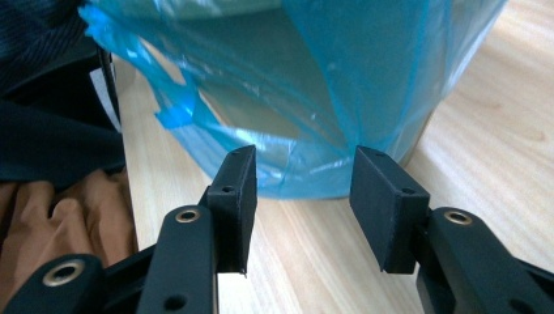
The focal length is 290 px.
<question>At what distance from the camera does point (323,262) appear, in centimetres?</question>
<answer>21.7 cm</answer>
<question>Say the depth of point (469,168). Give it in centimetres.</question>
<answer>22.9 cm</answer>
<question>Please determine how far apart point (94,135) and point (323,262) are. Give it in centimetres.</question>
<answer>38.9 cm</answer>
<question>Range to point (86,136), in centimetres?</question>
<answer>41.5 cm</answer>
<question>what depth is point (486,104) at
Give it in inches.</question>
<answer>10.1 in</answer>
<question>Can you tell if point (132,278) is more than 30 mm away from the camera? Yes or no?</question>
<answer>yes</answer>
